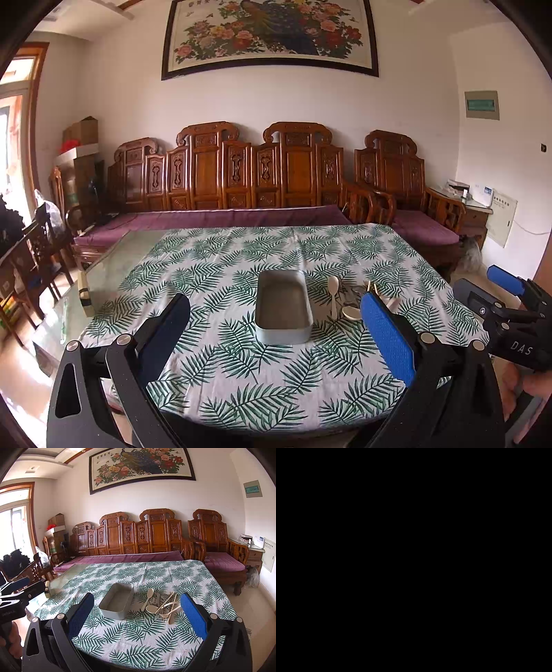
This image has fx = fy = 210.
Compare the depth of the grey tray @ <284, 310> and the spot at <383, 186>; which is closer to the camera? The grey tray @ <284, 310>.
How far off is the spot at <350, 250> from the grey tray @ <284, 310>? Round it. 40 cm.
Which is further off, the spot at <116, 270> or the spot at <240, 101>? The spot at <240, 101>.
